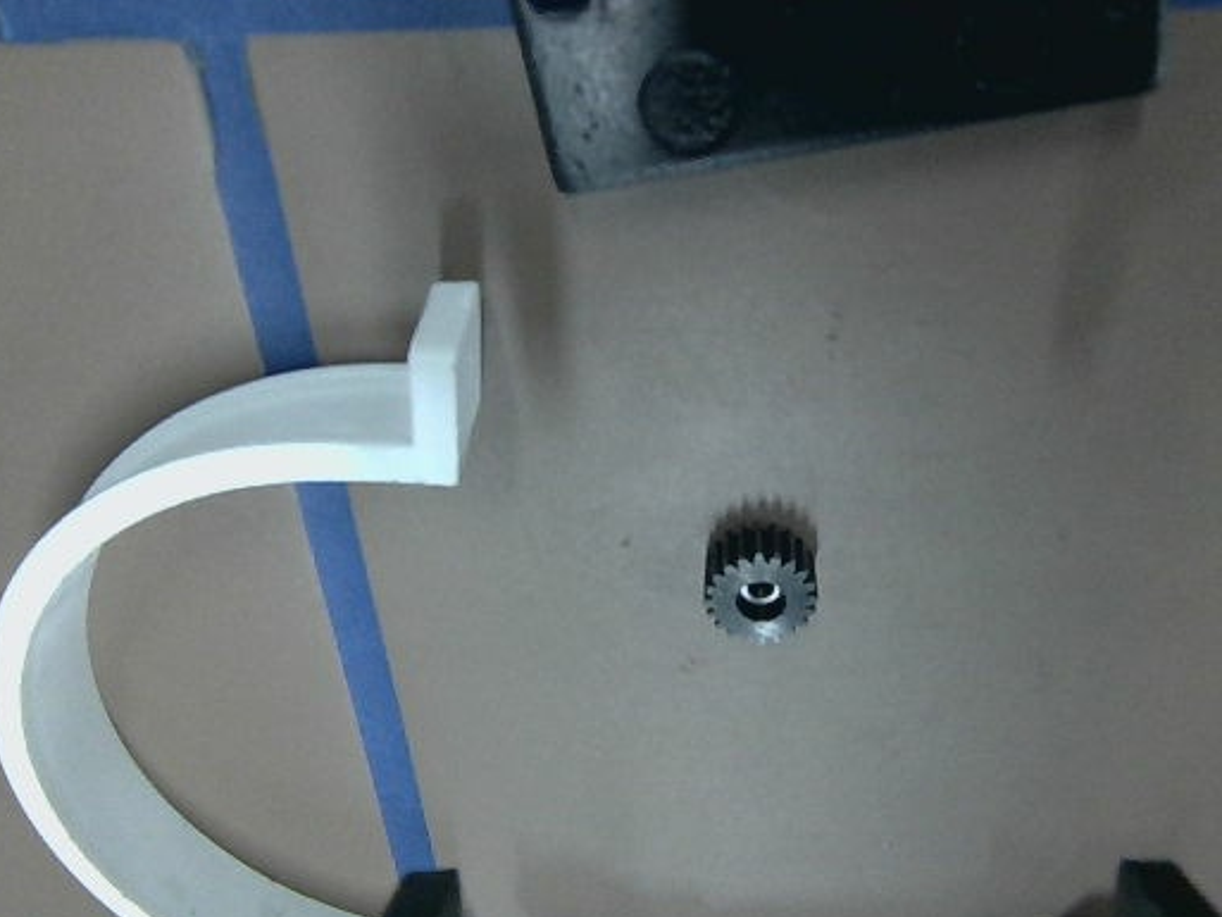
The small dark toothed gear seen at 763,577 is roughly 2.1 cm across.
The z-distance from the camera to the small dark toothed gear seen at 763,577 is 20.4 cm.
